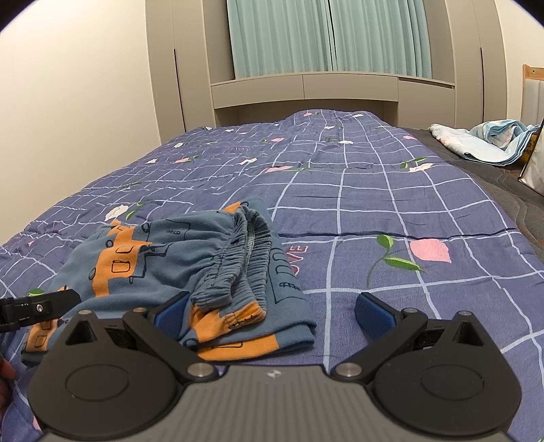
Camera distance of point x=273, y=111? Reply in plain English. Depth: 177.6 cm.
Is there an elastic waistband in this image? yep
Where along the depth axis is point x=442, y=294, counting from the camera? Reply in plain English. 13.5 cm, roughly.
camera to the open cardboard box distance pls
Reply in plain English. The camera can't see the open cardboard box from here.
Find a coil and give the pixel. I can't spot any coil.
